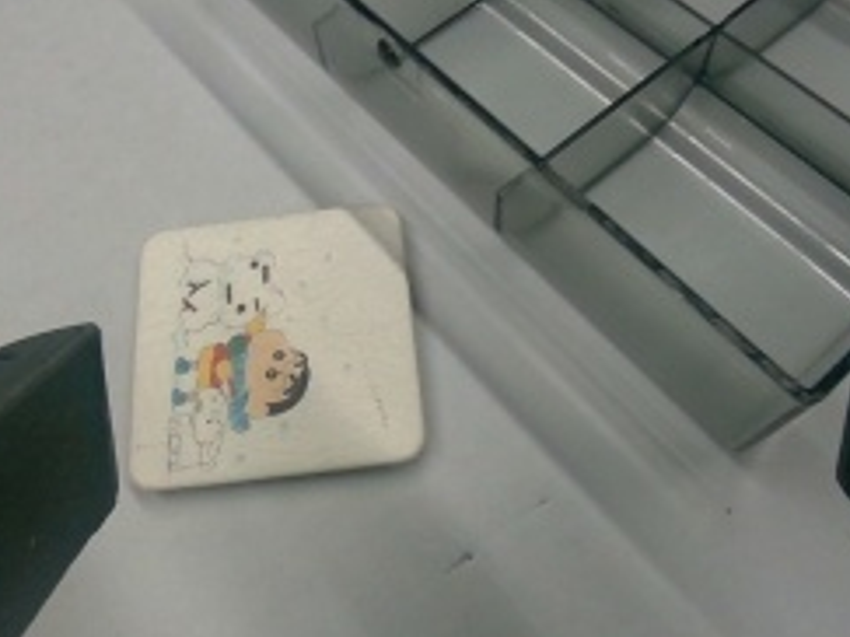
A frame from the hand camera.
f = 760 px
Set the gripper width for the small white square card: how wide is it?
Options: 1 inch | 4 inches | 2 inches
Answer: 2 inches
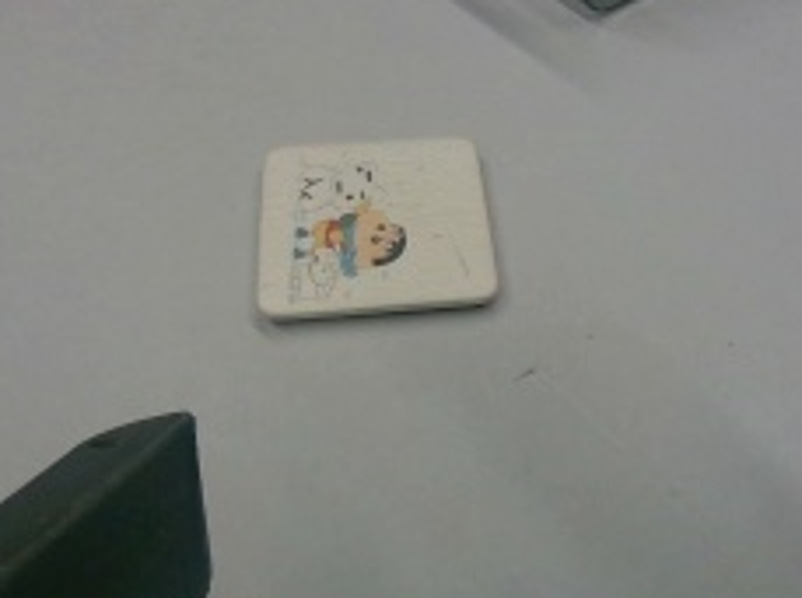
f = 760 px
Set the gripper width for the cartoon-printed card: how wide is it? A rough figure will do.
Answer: 2 inches.
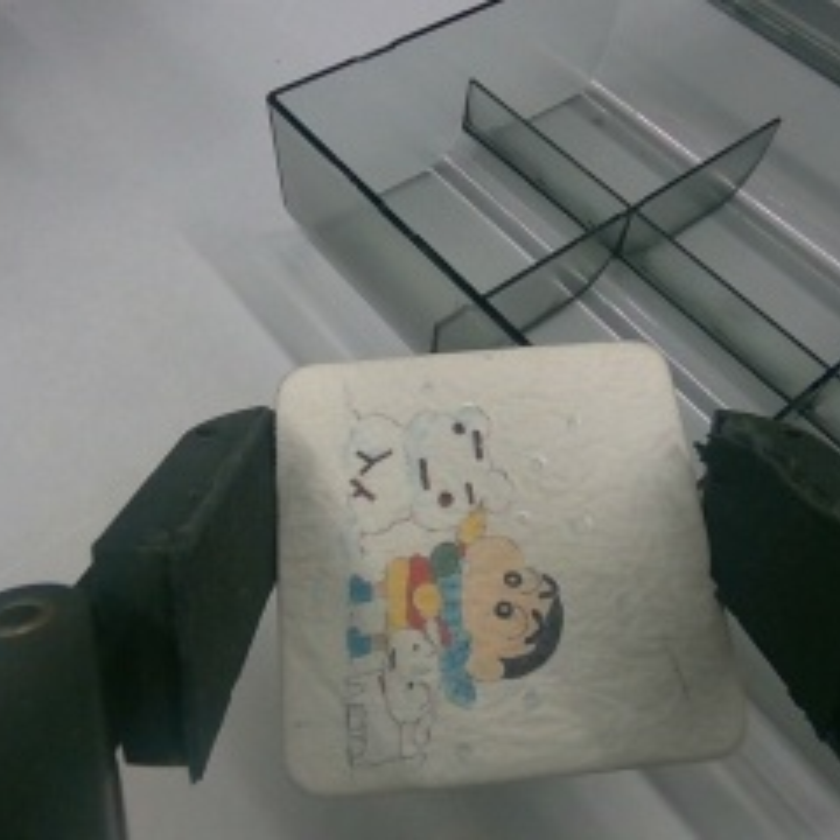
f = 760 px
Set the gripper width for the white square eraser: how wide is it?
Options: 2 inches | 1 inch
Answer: 2 inches
